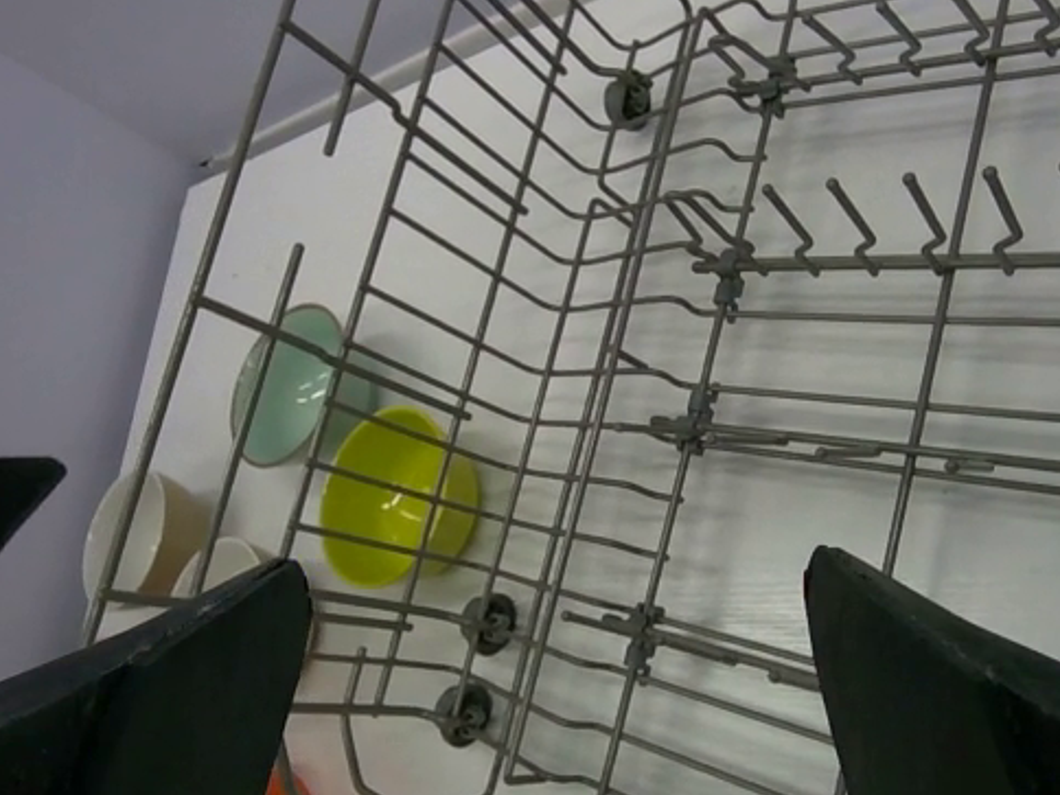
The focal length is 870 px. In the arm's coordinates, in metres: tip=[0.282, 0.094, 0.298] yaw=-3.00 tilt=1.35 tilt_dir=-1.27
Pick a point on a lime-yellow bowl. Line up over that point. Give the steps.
Lime-yellow bowl: at (351, 515)
Going straight down, the gripper lands at: (955, 718)
Offset right in the image: about -0.347 m
Offset up in the image: about 0.155 m
Image right, in the arm's axes = (cos(yaw), sin(yaw)) = (cos(-3.00), sin(-3.00)) = (-0.990, -0.141)
Image up, in the arm's axes = (-sin(yaw), cos(yaw)) = (0.141, -0.990)
Move = offset right * image right + offset up * image up = -0.347 * (-0.990, -0.141) + 0.155 * (0.141, -0.990) = (0.365, -0.105) m
New position = tip + move = (0.282, 0.094) + (0.365, -0.105) = (0.647, -0.011) m
Length of the move = sqrt(0.365^2 + (-0.105)^2) = 0.380 m
Lined up before the move (within 0.02 m)? 0.380 >= 0.02, so no
